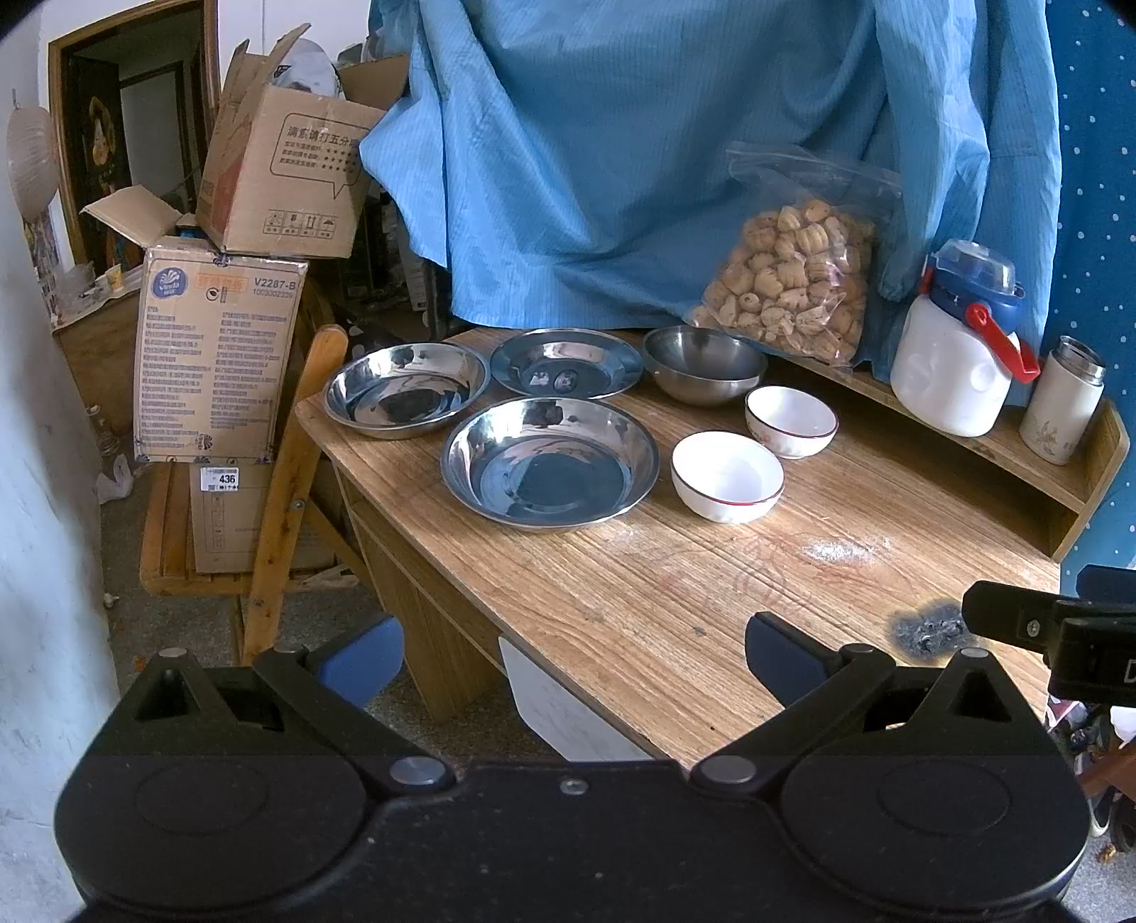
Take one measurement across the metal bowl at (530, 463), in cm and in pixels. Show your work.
Actual size ≈ 16.5 cm
Edges: (441, 463), (659, 463)
Size in the image = 659 - 441 = 218 px
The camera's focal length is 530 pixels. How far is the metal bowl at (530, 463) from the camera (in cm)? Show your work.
Depth = focal length × actual size / size in the image = 530 × 16.5 / 218 = 40.1 cm
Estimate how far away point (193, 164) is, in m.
2.54
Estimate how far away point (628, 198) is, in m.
0.54
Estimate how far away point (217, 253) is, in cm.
45.6
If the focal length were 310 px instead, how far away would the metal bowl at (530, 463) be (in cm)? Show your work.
Depth = focal length × actual size / size in the image = 310 × 16.5 / 218 = 23.5 cm
